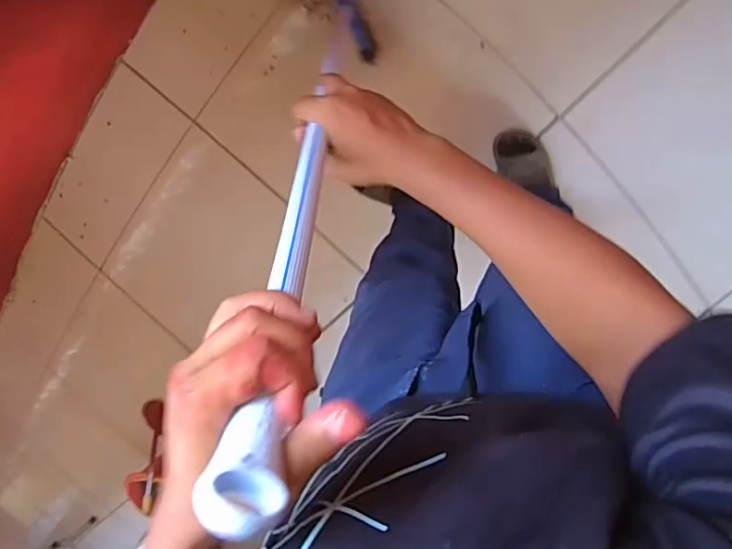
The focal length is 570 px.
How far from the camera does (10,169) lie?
47.67 inches

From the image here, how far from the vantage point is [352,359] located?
0.704m

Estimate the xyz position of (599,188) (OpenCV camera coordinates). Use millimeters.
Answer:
(497, -184, 1125)

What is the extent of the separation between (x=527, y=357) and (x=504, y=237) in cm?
15.3

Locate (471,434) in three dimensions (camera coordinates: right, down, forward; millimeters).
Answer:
(63, 93, 324)

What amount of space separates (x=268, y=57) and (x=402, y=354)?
0.834 m

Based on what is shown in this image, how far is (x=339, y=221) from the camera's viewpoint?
1.298 meters

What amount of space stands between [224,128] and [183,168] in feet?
9.879

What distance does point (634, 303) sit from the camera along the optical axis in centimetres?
36.4

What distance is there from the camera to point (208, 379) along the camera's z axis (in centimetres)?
23.4

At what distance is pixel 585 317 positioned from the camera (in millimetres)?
381

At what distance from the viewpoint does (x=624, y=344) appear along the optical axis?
1.206ft

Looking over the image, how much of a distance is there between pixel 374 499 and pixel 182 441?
0.116 m

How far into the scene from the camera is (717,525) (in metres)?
0.166

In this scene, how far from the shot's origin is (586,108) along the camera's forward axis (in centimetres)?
110.6

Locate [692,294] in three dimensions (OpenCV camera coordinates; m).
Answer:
(0.776, 0.039, 1.188)
